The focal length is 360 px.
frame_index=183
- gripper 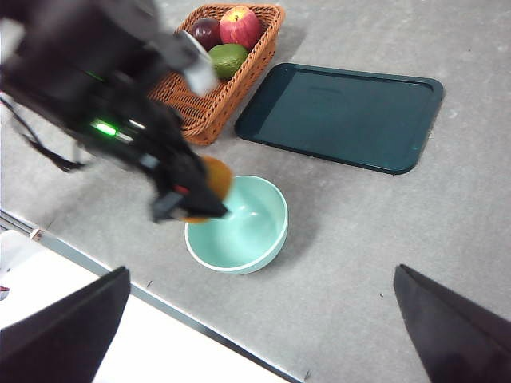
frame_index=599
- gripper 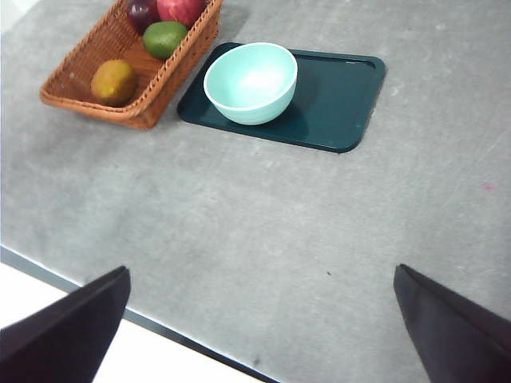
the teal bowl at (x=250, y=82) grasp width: 11.8cm.
